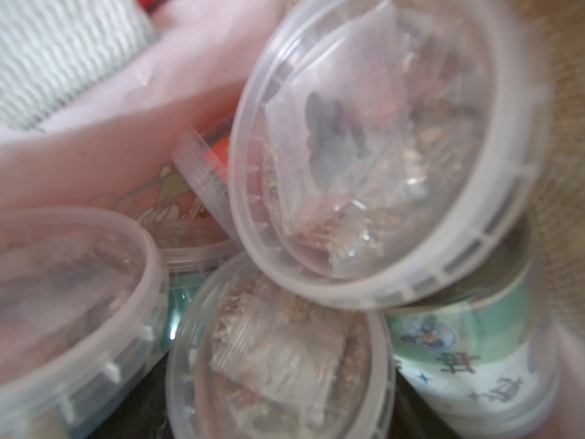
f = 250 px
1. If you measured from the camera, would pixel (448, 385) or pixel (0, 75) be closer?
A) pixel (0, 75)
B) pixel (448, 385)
A
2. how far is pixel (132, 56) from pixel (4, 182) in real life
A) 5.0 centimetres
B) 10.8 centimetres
A
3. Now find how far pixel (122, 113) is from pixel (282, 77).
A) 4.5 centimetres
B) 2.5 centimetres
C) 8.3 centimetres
A
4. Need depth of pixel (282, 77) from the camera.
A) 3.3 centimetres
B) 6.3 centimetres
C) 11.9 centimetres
B
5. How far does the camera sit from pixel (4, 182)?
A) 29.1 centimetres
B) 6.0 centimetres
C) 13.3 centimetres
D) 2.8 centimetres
B
